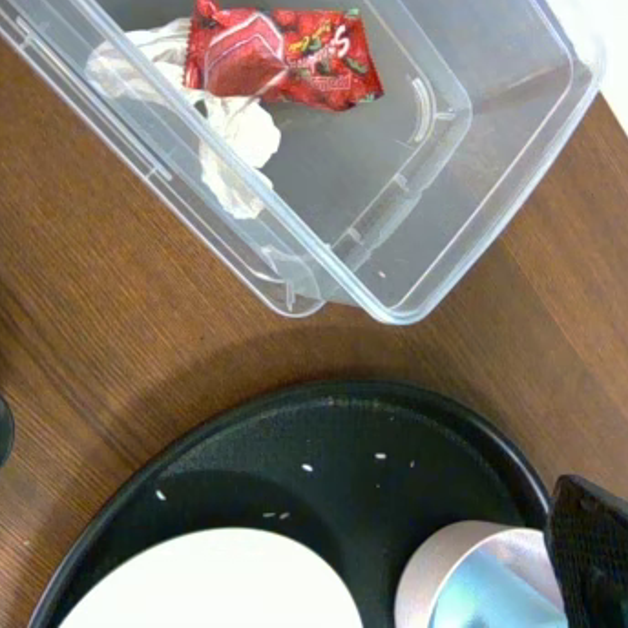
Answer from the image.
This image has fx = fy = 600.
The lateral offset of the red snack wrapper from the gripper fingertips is 0.3 inches right.
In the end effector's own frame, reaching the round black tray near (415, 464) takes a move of 3.7 inches right, 7.3 inches down and 8.6 inches forward.
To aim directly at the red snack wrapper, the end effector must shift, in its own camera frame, up.
